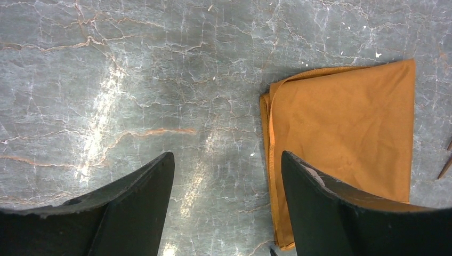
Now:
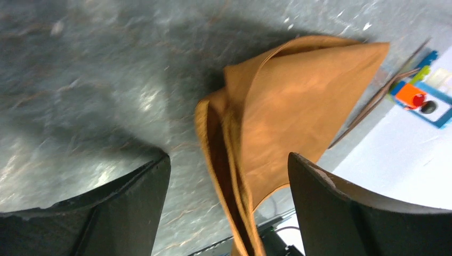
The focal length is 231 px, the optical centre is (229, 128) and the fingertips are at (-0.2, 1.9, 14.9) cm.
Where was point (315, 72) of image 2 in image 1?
[336, 85]
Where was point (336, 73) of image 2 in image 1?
[360, 86]
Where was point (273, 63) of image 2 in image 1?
[290, 84]
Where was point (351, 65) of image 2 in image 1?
[375, 79]
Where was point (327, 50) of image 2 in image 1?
[341, 72]
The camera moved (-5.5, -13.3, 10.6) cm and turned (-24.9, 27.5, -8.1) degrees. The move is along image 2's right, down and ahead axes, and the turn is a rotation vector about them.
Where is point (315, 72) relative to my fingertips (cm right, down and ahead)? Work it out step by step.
Match in image 1: (336, 85)
Lens distortion: small
Without the rotation = (336, 85) rotated by (24.9, -27.5, 8.1) degrees = (237, -15)
Parallax in y = -15 − 72 = -87 px
Pixels from centre = -15 − 128 = -143 px
Depth = (focal length × move down − pixels from centre × move ahead) / parallax = (231 × (-13.3) − (-143) × 10.6) / (-87) = (-3072.3 − (-1515.8)) / (-87) = -1556.5 / (-87) = 17.9 cm
Right of the camera = (x − centre x) × depth / focal length = (315 − 229) × 17.9 / 231 = 6.7 cm
Down from the camera = (y − centre y) × depth / focal length = (72 − 128) × 17.9 / 231 = -4.3 cm
Offset = (right, down, depth) − fingertips = (6.7, -4.3, 17.9) − (-0.2, 1.9, 14.9) = (6.9, -6.2, 3.0) cm
Between the fingers? no
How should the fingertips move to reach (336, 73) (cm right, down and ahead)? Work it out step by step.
Match in image 1: (360, 86)
Lens distortion: small
Without the rotation = (360, 86) rotated by (24.9, -27.5, 8.1) degrees = (258, -7)
Parallax in y = -7 − 73 = -80 px
Pixels from centre = -7 − 128 = -135 px
Depth = (focal length × move down − pixels from centre × move ahead) / parallax = (231 × (-13.3) − (-135) × 10.6) / (-80) = (-3072.3 − (-1431)) / (-80) = -1641.3 / (-80) = 20.5 cm
Right of the camera = (x − centre x) × depth / focal length = (336 − 229) × 20.5 / 231 = 9.5 cm
Down from the camera = (y − centre y) × depth / focal length = (73 − 128) × 20.5 / 231 = -4.9 cm
Offset = (right, down, depth) − fingertips = (9.5, -4.9, 20.5) − (-0.2, 1.9, 14.9) = (9.7, -6.8, 5.6) cm
Between the fingers? no
